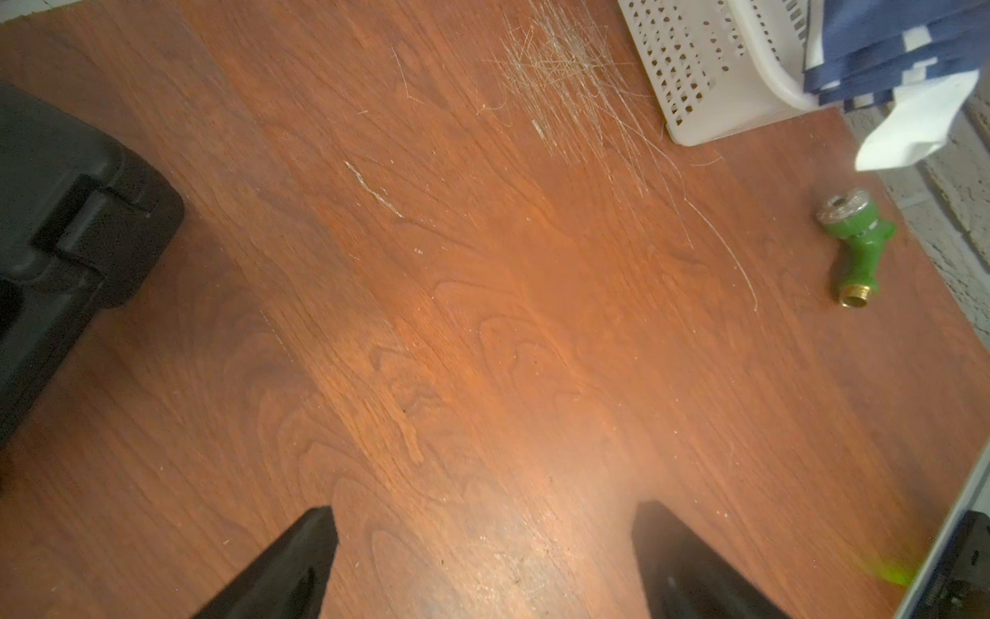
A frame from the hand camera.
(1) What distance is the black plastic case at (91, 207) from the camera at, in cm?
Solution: 15.6
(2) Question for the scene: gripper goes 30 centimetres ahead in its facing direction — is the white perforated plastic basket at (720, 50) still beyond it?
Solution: Nope
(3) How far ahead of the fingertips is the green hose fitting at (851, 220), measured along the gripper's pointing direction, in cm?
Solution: 26.3
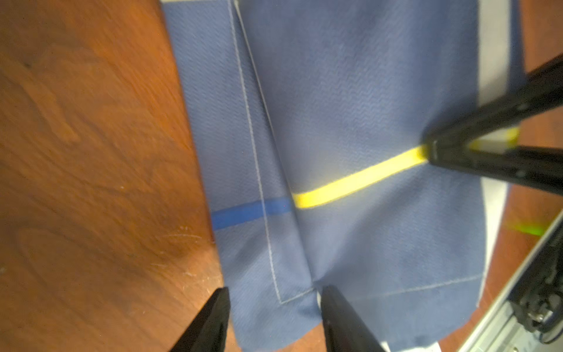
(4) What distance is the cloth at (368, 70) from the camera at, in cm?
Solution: 8.0
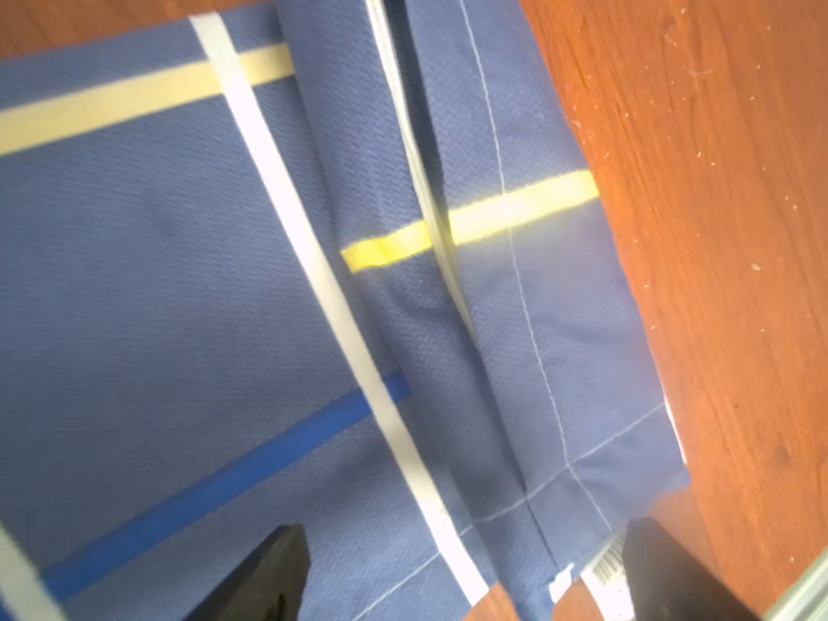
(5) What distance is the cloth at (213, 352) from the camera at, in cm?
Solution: 12.1
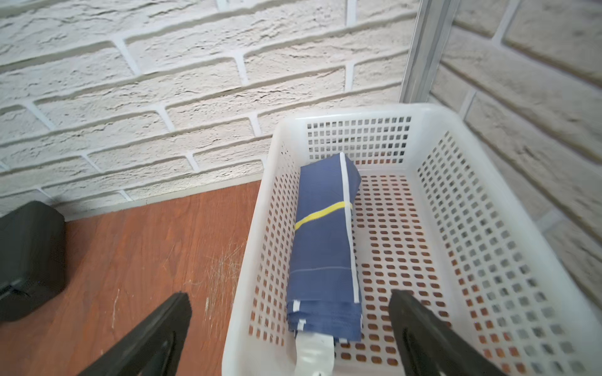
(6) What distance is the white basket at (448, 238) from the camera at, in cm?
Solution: 27.5
